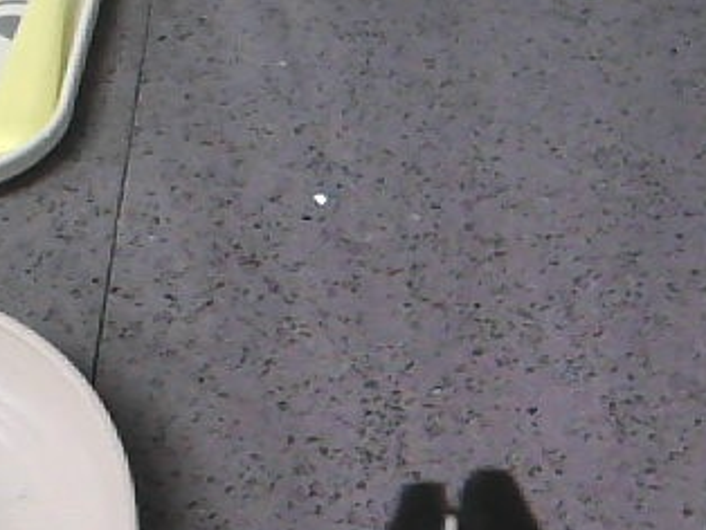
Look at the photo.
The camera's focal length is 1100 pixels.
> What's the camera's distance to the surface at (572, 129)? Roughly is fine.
Around 38 cm.
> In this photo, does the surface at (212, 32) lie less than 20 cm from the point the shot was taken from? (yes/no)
No
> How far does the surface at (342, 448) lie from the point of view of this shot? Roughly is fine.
Estimated at 30 cm.
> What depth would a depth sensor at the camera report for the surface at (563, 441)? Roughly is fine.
29 cm or so.
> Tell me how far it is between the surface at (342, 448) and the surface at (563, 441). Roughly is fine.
Straight line: 6 cm.
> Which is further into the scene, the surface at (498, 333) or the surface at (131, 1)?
The surface at (131, 1), it's more distant.
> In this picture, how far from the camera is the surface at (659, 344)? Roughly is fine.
Approximately 31 cm.
